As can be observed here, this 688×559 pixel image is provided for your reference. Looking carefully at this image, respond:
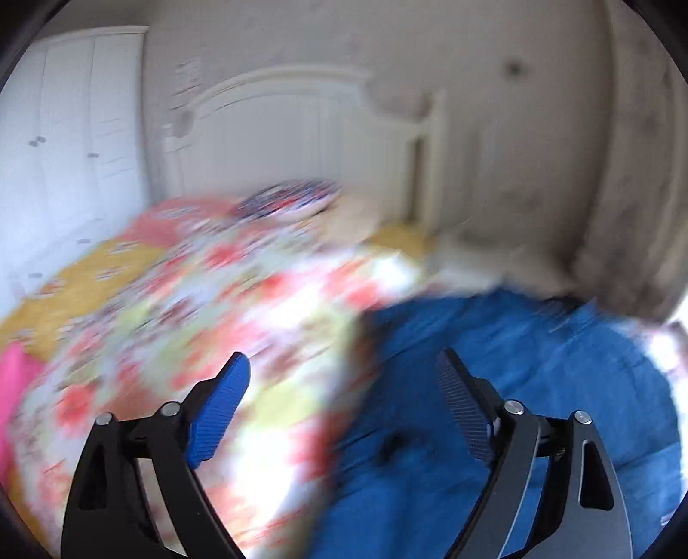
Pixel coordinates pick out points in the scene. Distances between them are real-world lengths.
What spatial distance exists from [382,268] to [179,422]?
1.202 ft

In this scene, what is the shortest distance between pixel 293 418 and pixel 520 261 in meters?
0.913

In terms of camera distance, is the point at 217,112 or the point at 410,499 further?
the point at 217,112

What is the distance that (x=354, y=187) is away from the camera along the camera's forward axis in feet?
3.388

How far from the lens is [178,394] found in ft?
0.595

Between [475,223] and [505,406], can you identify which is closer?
[505,406]

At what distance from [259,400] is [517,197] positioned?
1096mm

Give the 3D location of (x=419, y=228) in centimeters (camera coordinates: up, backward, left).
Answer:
(21.7, -100.7, -29.2)

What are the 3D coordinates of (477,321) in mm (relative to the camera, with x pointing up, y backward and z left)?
(-43, -273, -149)

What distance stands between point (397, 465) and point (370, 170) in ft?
3.289

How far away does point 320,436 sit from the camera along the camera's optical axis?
207mm

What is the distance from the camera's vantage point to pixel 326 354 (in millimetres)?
267

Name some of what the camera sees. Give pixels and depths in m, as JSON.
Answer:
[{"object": "jacket", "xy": [537, 387], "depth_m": 0.186}, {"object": "cover", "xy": [214, 310], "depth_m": 0.267}]

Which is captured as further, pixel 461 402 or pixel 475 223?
pixel 475 223

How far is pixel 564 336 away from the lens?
24.5 cm

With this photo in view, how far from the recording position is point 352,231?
810mm

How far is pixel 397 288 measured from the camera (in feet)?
1.289

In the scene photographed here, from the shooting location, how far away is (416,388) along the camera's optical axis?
0.652 ft
